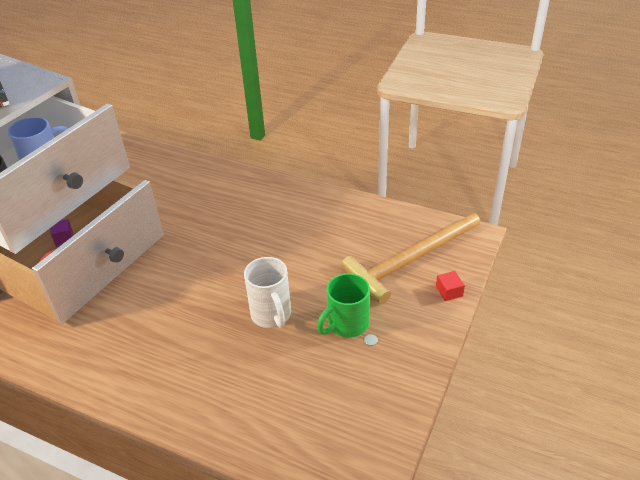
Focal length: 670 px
Measured from the camera, the closer of the block at [61, 232] and the mug at [268, 297] is the mug.
Going straight from the mug at [268, 297] to the hammer at [406, 257] covers 0.3 m.
Between the point at [132, 263] and the point at [536, 289], the lens is nearest to the point at [132, 263].
distance from the point at [391, 413] to the block at [61, 232] is roughly 0.7 m
Between the point at [343, 256] and the point at [237, 311], the distance is 0.2 m.
From the look of it, the point at [391, 413] is 1.0 m from the camera.
Checking the point at [315, 158] against the point at [237, 311], the one with less depth is the point at [237, 311].
